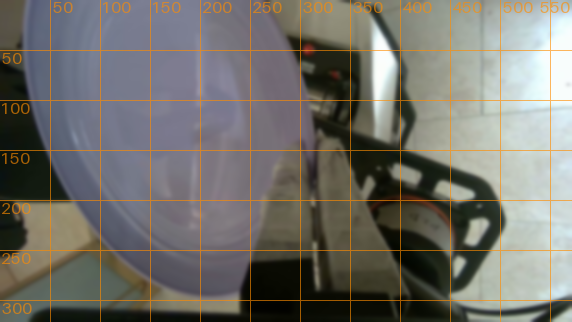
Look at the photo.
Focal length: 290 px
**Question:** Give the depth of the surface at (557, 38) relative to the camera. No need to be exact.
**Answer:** 68cm

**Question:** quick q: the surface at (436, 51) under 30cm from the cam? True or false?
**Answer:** false

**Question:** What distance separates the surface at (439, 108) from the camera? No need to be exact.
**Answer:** 85cm

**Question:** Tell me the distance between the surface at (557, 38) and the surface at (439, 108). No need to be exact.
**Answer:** 29cm

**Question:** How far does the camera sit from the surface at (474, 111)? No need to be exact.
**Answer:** 81cm

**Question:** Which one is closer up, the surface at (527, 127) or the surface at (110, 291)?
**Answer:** the surface at (527, 127)

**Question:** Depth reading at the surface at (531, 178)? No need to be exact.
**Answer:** 80cm

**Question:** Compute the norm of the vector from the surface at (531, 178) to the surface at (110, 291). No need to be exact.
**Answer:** 235cm

